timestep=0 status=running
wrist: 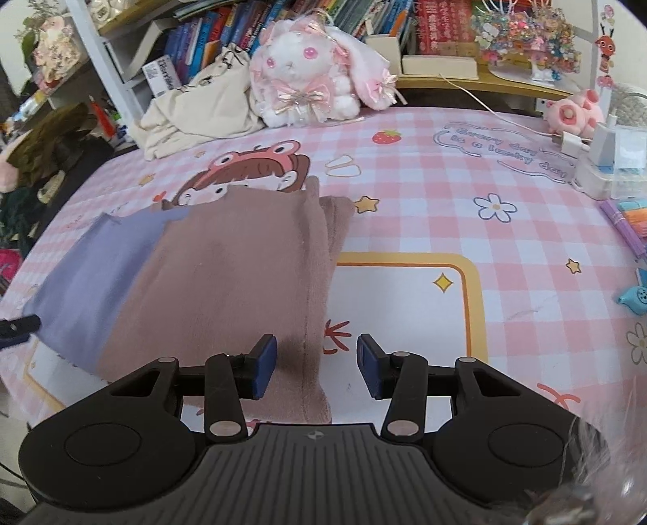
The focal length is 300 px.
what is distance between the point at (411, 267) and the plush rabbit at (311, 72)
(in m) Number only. 0.31
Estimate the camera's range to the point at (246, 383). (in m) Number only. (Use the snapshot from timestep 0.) 0.09
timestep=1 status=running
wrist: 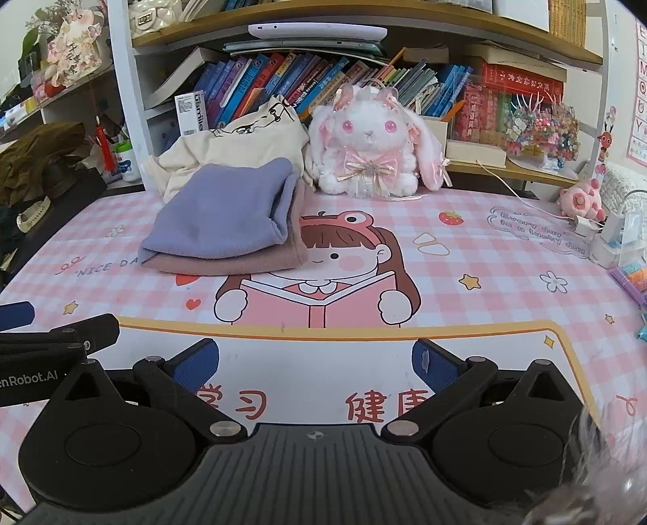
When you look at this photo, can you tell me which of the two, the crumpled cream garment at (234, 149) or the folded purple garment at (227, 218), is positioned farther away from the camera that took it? crumpled cream garment
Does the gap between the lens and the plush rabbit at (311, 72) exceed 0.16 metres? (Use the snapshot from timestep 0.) Yes.
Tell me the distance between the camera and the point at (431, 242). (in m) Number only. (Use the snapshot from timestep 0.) 0.24
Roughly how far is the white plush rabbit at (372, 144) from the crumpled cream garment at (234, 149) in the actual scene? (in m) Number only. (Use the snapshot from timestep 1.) 0.24
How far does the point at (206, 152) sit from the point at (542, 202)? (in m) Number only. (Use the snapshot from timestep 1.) 0.64
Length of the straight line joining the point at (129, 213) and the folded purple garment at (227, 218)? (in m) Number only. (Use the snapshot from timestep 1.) 0.29
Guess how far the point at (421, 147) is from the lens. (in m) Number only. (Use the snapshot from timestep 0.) 0.33
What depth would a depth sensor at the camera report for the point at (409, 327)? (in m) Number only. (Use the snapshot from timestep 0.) 0.20
